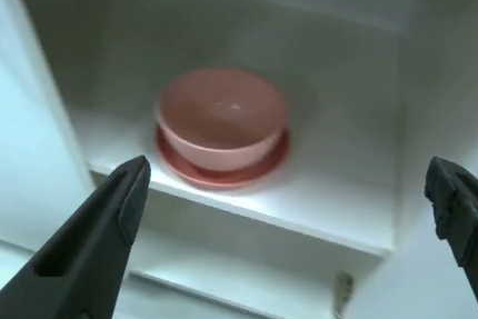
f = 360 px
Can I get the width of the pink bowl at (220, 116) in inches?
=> 5.4
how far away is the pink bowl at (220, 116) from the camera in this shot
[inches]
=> 17.3
